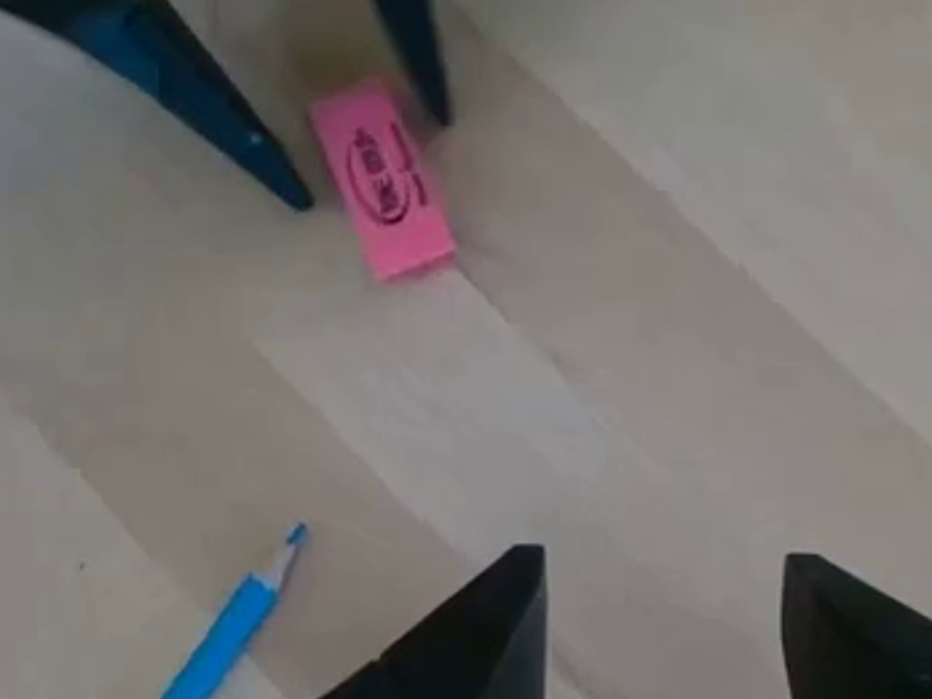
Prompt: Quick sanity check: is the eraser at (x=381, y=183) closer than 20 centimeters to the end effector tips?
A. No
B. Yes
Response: B.

